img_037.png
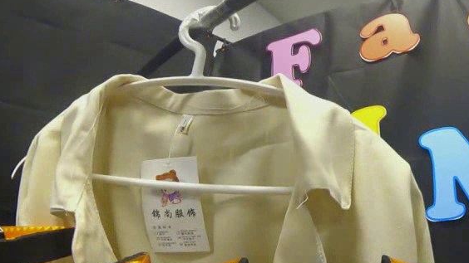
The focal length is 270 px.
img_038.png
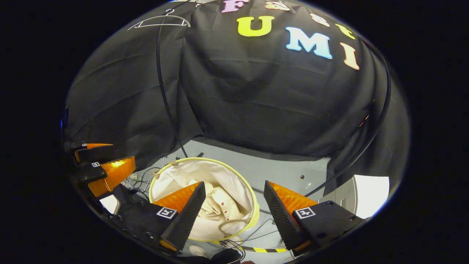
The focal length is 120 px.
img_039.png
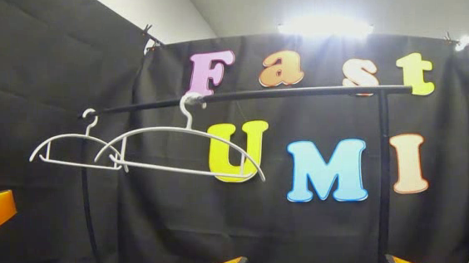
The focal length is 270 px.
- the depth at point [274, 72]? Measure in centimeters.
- It's about 131.7 cm away.
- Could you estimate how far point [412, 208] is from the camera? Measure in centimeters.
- 88.0 cm, roughly.
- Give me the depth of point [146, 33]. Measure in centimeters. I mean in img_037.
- It's 114.4 cm away.
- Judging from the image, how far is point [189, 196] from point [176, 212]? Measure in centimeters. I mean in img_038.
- Somewhere around 3.7 cm.
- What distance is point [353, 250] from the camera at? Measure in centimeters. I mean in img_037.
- 15.9 cm, roughly.
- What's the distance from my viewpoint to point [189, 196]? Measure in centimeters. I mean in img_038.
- That's 10.2 cm.
